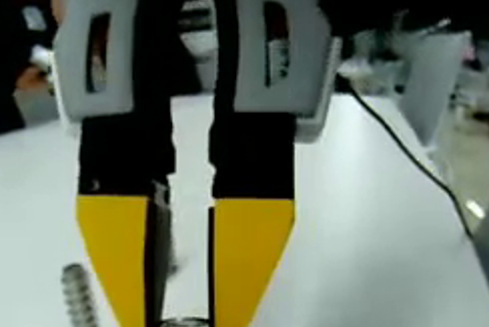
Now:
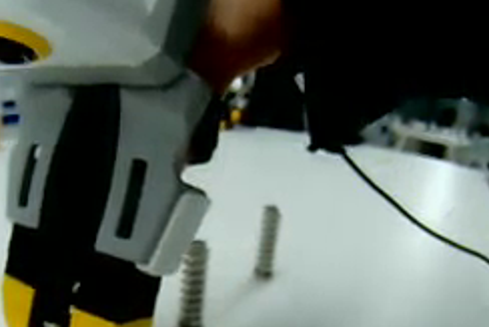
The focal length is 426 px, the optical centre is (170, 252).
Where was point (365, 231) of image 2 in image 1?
hidden
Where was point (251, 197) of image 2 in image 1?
hidden
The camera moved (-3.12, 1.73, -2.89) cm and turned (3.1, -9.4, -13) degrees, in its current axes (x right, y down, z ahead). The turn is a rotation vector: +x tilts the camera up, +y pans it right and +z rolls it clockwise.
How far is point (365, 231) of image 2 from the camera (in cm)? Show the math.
Match in image 1: hidden, so can't triangulate
Depth by eye ≈ 47.4 cm
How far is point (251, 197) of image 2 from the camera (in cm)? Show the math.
Match in image 1: hidden, so can't triangulate
Depth by eye ≈ 58.4 cm
